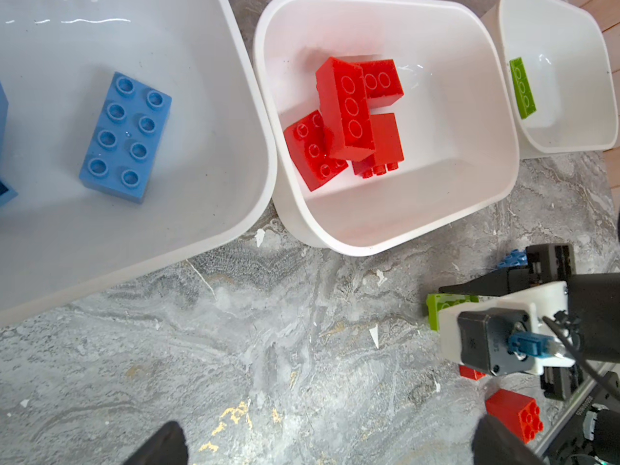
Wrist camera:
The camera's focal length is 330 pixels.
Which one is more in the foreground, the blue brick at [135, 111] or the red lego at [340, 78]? blue brick
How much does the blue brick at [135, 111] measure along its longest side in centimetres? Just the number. 6.4
